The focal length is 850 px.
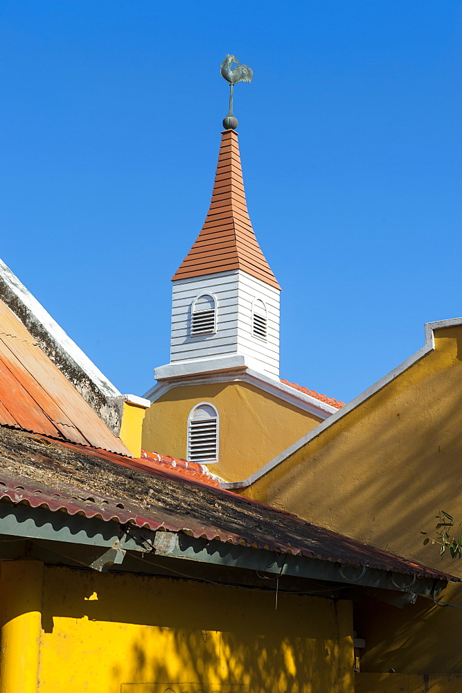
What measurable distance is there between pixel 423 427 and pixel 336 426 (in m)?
1.17

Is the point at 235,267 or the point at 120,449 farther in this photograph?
the point at 235,267

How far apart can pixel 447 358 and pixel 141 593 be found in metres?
4.78

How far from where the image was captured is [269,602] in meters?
8.32

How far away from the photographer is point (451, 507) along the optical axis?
9508mm

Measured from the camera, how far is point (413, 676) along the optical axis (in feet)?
30.2

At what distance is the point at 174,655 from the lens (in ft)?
23.5

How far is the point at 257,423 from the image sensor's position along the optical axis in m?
19.0

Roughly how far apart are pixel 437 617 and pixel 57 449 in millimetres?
4607

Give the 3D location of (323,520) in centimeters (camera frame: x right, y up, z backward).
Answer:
(115, -215, -1047)

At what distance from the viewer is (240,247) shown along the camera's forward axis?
2147 cm

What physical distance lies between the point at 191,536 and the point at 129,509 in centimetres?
50

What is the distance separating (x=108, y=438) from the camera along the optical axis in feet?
32.6

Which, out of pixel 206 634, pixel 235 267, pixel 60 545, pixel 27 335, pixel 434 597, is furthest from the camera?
pixel 235 267

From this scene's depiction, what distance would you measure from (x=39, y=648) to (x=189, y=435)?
13896 millimetres

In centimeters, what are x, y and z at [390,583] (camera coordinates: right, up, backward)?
(160, -238, -847)

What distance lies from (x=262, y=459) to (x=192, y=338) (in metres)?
4.00

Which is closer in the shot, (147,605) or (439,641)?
(147,605)

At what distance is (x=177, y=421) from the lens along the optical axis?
795 inches

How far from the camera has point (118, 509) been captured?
19.4 ft

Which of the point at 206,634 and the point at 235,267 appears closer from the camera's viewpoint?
the point at 206,634

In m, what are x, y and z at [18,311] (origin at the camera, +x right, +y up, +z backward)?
(-2.84, 0.47, -11.27)

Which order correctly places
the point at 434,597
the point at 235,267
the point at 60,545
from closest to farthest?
the point at 60,545 → the point at 434,597 → the point at 235,267
